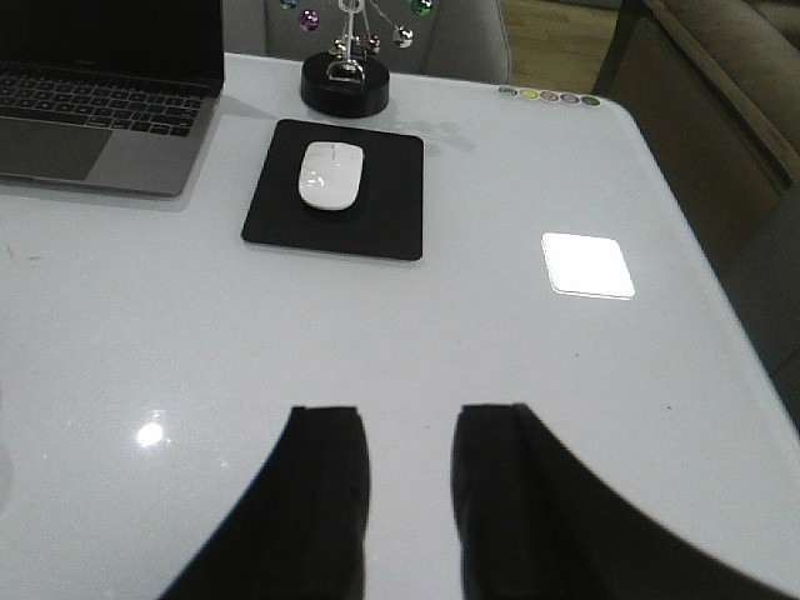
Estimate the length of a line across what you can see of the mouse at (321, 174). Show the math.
Physical size ≈ 5.8 cm
Opposite edges: (301, 171), (360, 180)
Size in the image = sqrt((360 - 301)^2 + (180 - 171)^2) = 60 px
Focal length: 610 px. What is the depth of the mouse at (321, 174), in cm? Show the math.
Depth = focal length * physical size / size in the image = 610 * 5.8 / 60 = 59.0 cm
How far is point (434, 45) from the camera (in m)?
0.877
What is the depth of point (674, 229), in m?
0.641
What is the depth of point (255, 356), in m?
0.461
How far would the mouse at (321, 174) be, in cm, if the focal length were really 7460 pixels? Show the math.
Depth = focal length * physical size / size in the image = 7460 * 5.8 / 60 = 721.1 cm
